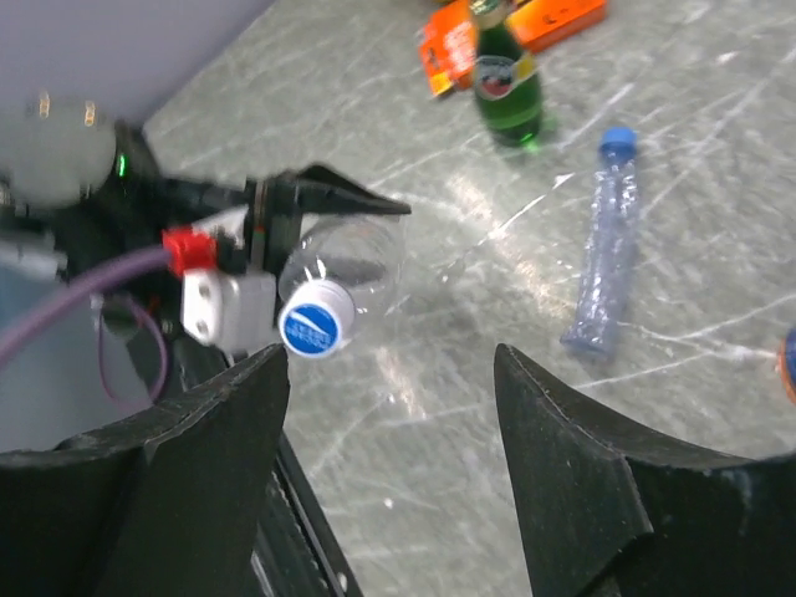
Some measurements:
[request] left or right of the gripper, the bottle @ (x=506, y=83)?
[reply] right
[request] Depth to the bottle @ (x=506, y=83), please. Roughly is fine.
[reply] 44 cm
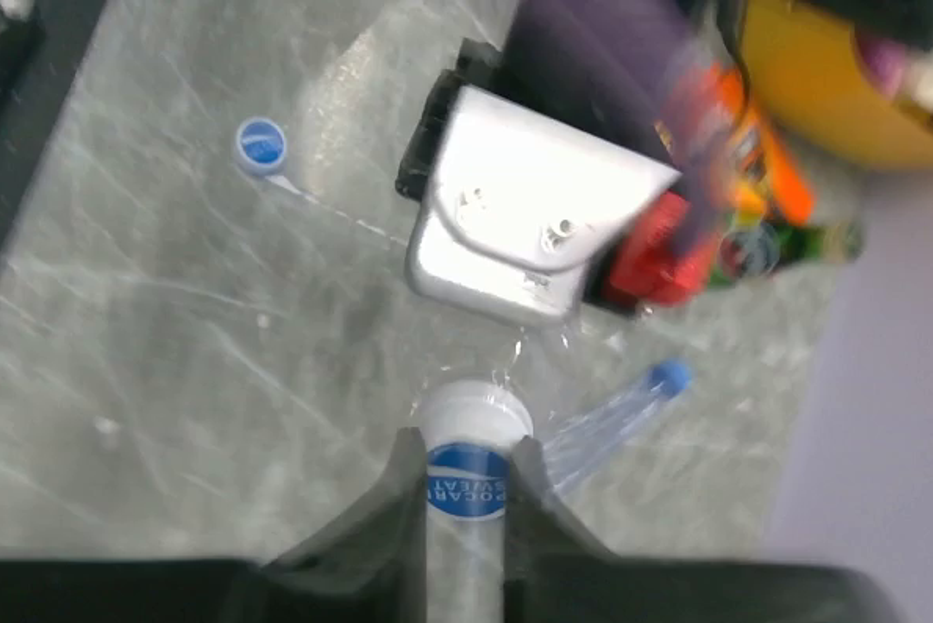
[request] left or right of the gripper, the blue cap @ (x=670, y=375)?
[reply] right
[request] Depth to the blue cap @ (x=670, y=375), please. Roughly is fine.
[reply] 55 cm
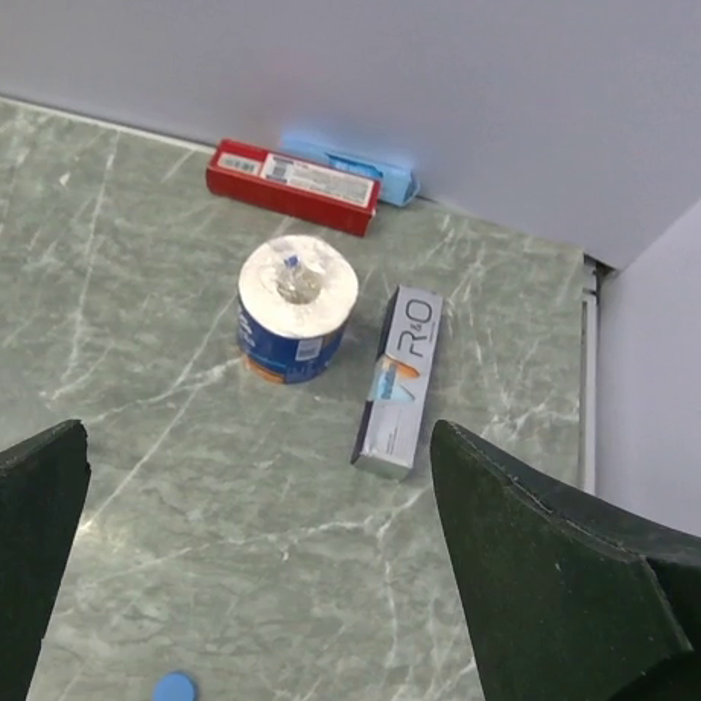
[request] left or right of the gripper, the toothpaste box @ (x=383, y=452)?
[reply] right
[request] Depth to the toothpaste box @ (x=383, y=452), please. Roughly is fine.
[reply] 53 cm
